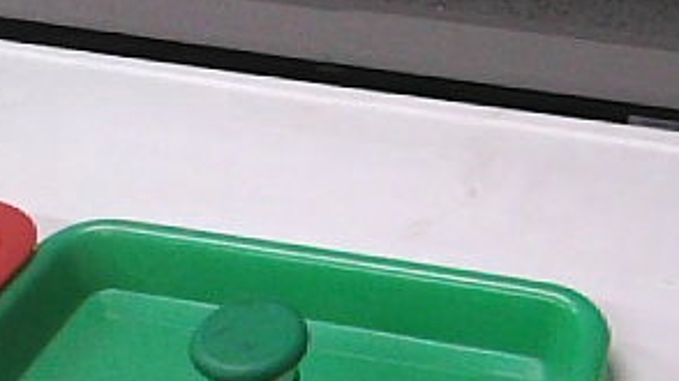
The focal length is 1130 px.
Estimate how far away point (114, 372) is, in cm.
47.0
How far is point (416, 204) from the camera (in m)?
0.563
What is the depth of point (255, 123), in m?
0.631
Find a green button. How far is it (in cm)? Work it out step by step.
Pixel: (245, 342)
Edges: (192, 344), (308, 344)
Size in pixels = 308 - 192 = 116 px
Real size ~ 3.8 cm
Distance = focal length * real size / size in pixels = 1130 * 3.8 / 116 = 37.0 cm
